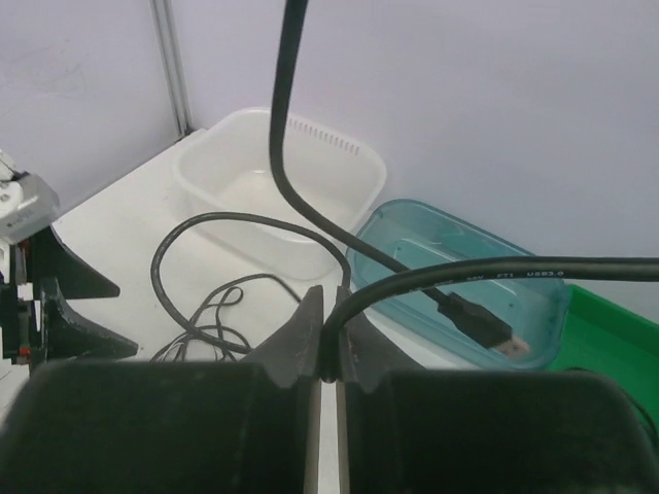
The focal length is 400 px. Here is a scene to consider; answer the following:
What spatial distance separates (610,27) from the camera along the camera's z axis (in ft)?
1.570

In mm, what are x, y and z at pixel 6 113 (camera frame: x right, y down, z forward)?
(-540, -231, 664)

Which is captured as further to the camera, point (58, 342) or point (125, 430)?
point (58, 342)

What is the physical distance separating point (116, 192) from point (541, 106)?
790 millimetres

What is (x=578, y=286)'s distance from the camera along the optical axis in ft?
2.396

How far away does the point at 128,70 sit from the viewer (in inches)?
32.09

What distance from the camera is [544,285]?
74.4 centimetres

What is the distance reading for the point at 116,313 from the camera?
25.57 inches

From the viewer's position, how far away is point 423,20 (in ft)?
1.895

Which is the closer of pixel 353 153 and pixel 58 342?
pixel 58 342

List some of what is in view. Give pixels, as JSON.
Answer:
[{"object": "thick black cable", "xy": [577, 270]}]

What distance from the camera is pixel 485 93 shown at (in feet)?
1.969

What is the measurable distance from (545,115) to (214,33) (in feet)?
2.047

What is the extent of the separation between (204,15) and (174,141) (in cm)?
34.2

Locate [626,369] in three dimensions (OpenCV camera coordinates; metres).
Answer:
(0.518, 0.206, 0.697)

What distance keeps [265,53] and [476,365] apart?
2.221 ft

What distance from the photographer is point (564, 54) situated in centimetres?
51.8

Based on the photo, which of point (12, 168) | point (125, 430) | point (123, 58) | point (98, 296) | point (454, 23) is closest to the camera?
point (125, 430)
